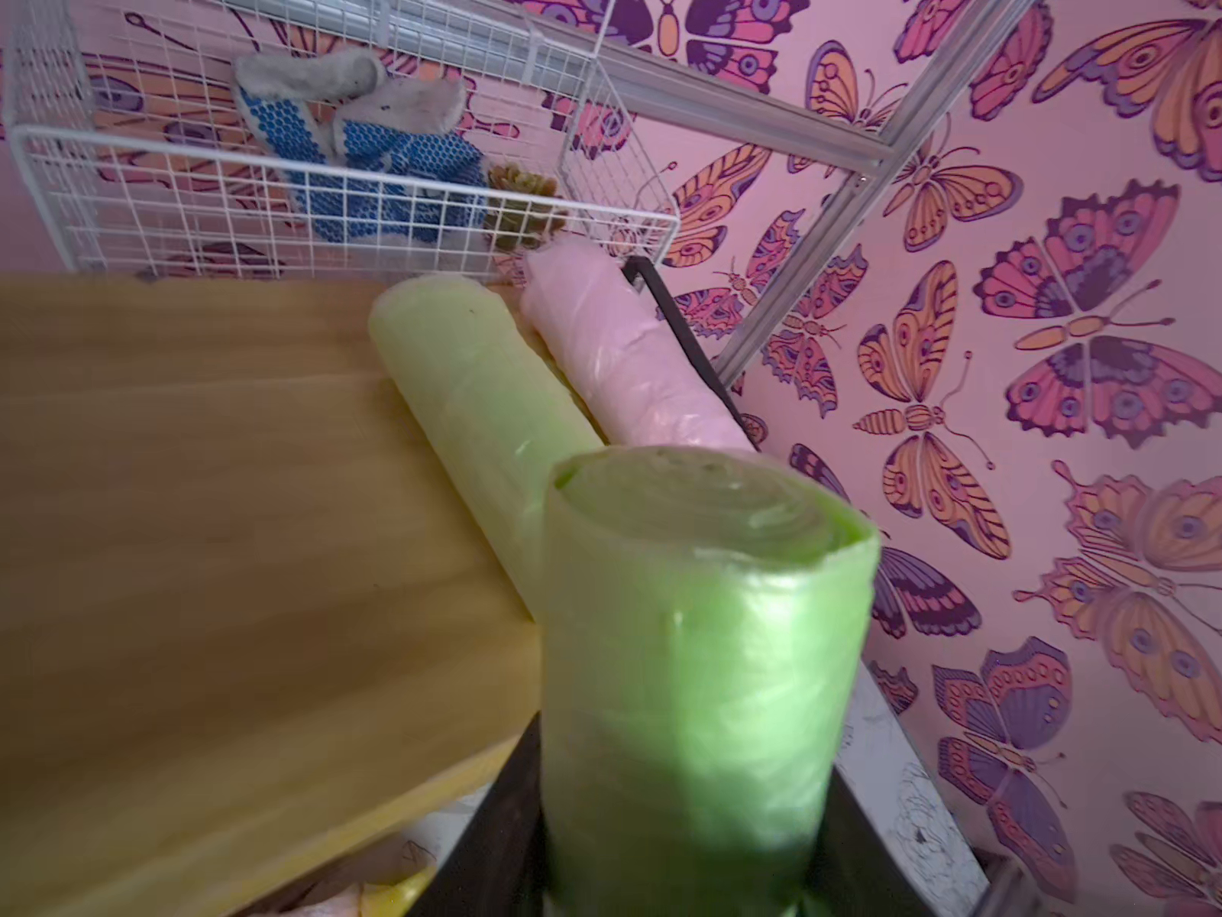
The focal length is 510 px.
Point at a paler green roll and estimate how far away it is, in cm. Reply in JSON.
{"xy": [470, 380], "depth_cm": 18.1}
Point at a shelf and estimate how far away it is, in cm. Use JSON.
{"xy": [199, 475], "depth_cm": 16.5}
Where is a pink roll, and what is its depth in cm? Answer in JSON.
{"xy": [619, 349], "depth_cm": 22.9}
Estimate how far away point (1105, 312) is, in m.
0.496
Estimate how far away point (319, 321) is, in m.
0.215
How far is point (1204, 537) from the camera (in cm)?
46.7
